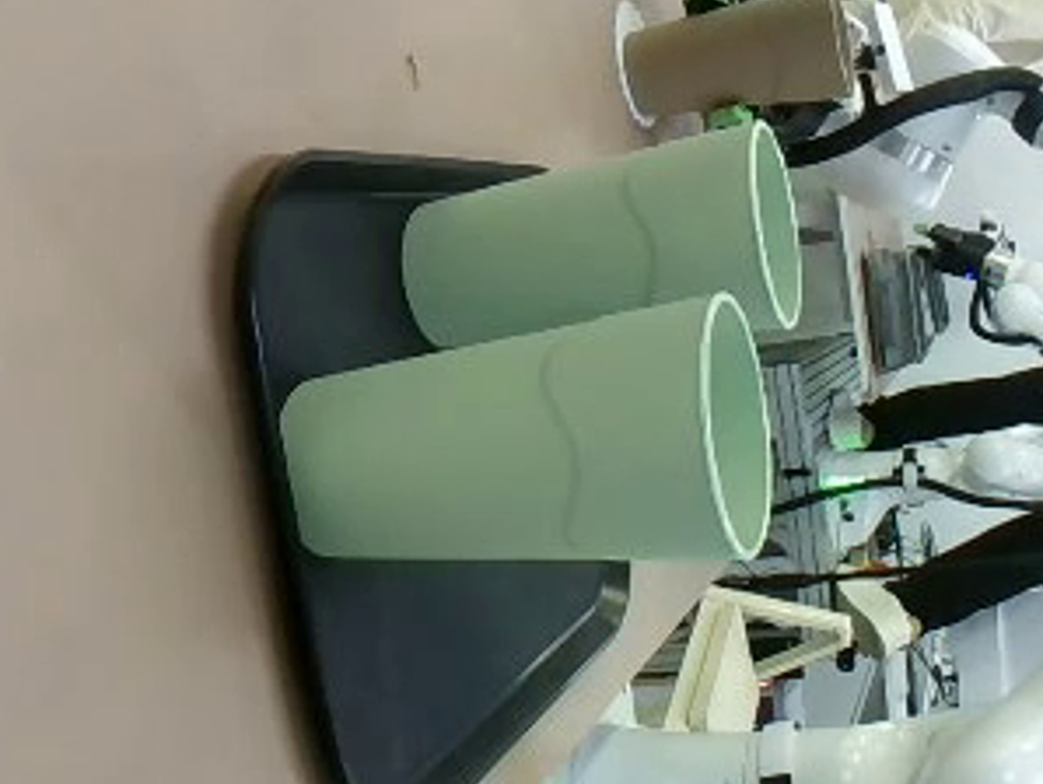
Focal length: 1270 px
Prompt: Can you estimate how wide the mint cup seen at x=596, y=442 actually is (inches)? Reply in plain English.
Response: The real-world width of the mint cup seen at x=596, y=442 is close to 2.8 inches.

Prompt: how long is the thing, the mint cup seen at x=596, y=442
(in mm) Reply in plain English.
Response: Along its longest axis, the mint cup seen at x=596, y=442 measures 163 millimetres.

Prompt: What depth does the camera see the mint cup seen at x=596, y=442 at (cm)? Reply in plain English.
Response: The distance between the lens and the mint cup seen at x=596, y=442 is 36.8 centimetres.

